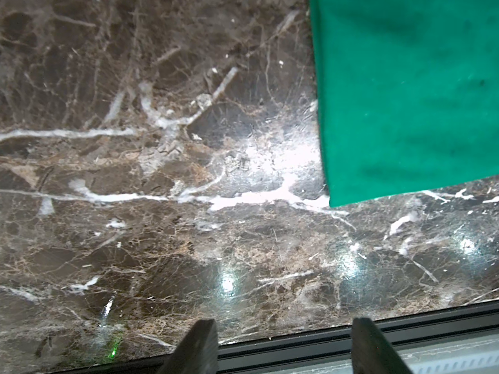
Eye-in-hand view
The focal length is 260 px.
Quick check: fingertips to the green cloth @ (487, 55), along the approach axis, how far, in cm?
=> It's 9.7 cm.
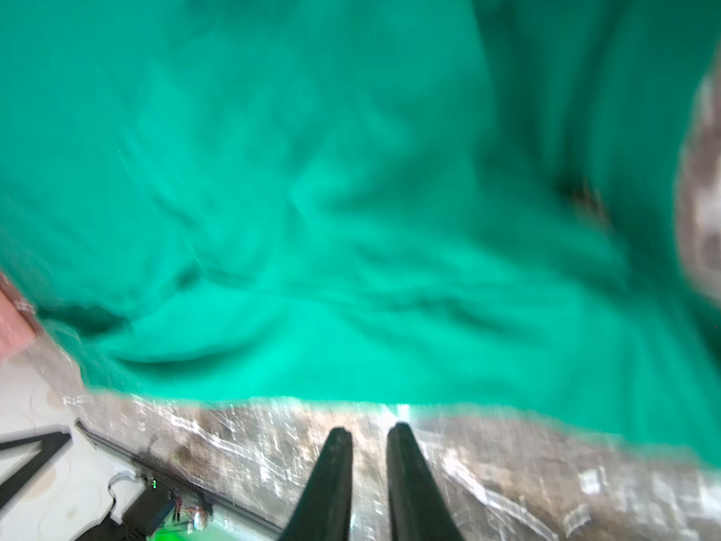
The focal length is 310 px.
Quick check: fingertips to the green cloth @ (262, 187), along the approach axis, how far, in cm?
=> It's 7.6 cm.
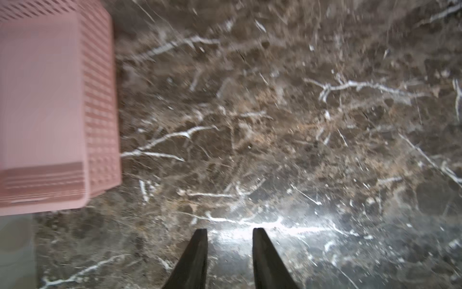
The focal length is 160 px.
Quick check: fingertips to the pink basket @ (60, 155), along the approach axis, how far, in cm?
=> It's 20.4 cm.
